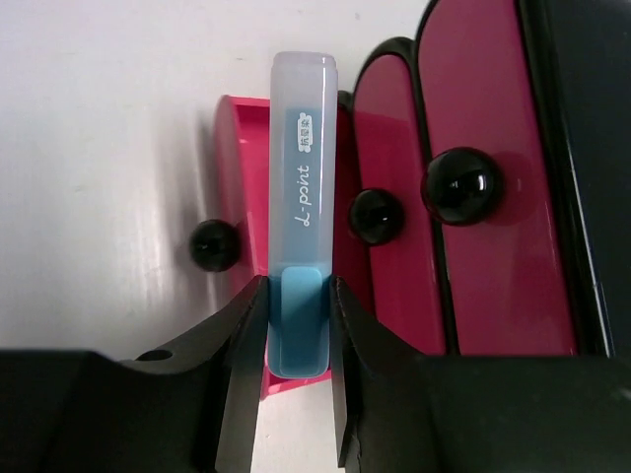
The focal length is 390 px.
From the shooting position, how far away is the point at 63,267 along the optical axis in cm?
21.5

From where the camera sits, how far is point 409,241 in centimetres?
19.1

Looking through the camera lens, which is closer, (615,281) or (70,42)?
(615,281)

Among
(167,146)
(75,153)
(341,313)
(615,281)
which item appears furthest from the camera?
(167,146)

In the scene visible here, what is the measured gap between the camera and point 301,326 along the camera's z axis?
0.464 feet

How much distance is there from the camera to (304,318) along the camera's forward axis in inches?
5.56

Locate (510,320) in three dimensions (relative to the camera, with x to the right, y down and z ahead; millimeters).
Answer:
(72, 29, 142)

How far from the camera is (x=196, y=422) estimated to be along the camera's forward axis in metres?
0.057

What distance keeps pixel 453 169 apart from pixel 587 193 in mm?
44

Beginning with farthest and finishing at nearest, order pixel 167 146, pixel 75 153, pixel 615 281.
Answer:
pixel 167 146, pixel 75 153, pixel 615 281

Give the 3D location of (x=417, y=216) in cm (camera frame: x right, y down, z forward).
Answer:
(4.9, -1.2, 18.6)

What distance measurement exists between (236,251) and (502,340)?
0.145 meters

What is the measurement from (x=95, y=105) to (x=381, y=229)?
0.624 feet

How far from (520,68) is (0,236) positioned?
258 mm

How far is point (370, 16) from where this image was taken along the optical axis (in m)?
0.345

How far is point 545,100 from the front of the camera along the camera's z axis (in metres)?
0.131

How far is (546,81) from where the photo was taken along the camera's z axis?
131 mm

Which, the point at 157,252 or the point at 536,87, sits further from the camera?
the point at 157,252

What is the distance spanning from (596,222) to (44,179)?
0.266 m

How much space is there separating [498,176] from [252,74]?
0.210 metres

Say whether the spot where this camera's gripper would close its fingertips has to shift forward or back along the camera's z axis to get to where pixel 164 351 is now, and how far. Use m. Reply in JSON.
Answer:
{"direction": "back", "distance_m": 0.072}

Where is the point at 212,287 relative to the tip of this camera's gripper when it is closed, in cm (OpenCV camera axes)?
(-6.1, 1.3, 10.1)

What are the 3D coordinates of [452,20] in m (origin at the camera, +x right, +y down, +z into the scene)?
(0.057, -0.094, 0.161)

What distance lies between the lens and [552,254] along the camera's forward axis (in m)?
0.128

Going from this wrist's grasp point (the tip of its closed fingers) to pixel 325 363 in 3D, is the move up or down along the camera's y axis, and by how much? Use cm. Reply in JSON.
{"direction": "down", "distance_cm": 2.9}

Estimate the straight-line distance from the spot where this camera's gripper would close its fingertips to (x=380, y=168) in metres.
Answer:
0.094

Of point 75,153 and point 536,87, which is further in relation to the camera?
point 75,153
